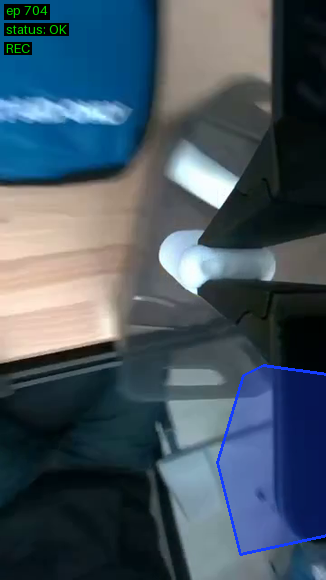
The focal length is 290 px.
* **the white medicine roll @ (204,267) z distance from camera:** 10 cm
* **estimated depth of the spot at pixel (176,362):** 32 cm
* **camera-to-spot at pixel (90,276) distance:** 24 cm
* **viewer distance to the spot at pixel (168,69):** 18 cm
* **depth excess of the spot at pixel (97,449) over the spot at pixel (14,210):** 40 cm
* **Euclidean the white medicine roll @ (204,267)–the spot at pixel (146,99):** 11 cm
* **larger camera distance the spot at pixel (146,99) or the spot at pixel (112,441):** the spot at pixel (112,441)
